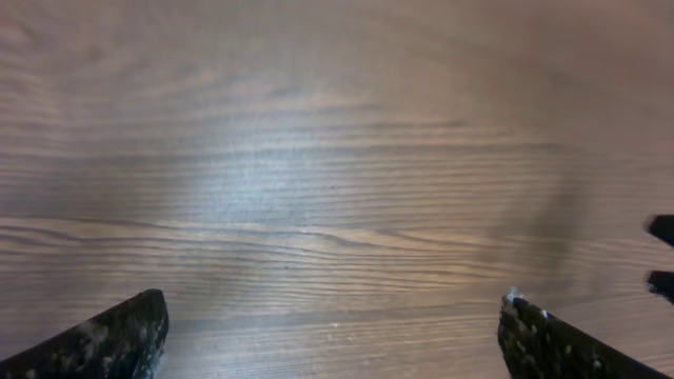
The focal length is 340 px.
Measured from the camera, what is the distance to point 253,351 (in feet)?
0.89

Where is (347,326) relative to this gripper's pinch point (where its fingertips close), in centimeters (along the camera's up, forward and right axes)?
(-8.8, 20.8, 0.9)

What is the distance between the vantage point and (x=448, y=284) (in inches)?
13.79

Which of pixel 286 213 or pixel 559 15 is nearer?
pixel 286 213

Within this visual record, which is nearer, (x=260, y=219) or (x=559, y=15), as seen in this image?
(x=260, y=219)

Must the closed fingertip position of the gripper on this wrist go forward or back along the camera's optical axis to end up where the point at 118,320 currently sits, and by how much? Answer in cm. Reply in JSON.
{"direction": "back", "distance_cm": 2.1}

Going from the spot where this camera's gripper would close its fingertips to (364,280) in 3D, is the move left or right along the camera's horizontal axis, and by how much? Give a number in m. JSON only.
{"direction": "right", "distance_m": 0.025}

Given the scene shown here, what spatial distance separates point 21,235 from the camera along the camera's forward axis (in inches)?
8.53

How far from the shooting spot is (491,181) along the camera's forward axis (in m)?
0.38

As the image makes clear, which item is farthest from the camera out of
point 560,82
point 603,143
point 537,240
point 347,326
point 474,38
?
point 603,143

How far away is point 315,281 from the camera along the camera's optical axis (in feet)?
0.96

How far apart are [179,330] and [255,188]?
4.67 inches

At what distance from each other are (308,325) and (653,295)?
1.751ft

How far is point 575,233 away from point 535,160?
11.5 cm

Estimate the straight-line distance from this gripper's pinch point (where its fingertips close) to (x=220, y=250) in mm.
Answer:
192

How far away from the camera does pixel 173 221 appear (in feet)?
0.83

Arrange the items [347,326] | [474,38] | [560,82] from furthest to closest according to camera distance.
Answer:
[560,82] > [474,38] > [347,326]

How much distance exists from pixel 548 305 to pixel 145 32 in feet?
1.63

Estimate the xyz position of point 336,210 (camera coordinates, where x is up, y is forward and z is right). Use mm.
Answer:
(-18, 304, -2)

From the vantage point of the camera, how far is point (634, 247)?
0.49 m

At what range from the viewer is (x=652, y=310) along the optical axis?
496mm

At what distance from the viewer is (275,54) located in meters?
0.29

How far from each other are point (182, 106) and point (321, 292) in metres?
0.19

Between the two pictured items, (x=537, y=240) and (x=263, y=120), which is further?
(x=537, y=240)

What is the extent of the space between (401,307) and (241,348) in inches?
5.89

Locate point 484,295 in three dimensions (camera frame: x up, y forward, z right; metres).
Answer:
(-0.114, 0.369, 0.159)

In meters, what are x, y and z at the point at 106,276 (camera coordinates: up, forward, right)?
(-0.060, 0.234, -0.160)
